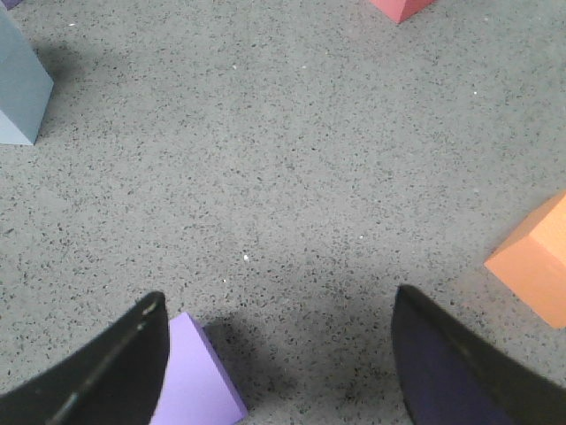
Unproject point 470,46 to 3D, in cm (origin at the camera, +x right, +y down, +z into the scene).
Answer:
(17.0, -13.9, 39.2)

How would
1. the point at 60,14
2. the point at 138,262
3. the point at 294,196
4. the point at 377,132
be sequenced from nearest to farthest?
the point at 138,262 → the point at 294,196 → the point at 377,132 → the point at 60,14

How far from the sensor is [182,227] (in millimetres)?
313

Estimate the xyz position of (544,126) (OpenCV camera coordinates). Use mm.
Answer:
(216, -62, 359)

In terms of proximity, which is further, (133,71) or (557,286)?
(133,71)

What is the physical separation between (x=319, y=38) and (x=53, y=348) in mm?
318

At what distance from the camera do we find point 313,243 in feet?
1.021

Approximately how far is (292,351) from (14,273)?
0.193m

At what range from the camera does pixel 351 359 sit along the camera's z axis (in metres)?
0.280

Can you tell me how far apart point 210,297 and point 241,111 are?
0.153 m

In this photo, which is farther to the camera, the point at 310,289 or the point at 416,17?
the point at 416,17

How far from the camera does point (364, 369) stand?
0.278 m

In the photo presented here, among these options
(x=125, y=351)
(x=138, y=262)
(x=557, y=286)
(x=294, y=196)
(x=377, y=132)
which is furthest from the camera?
(x=377, y=132)

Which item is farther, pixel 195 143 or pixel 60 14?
pixel 60 14

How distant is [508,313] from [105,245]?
279 mm

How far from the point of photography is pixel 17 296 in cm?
28.9

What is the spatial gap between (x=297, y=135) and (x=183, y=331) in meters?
0.182

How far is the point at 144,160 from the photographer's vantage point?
334 millimetres

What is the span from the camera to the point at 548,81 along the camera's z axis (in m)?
0.378

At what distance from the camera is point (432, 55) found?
38.6 cm

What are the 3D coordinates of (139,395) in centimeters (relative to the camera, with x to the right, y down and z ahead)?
(-2.9, 4.0, 9.2)

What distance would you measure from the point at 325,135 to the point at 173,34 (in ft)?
0.541

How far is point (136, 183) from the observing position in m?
0.326
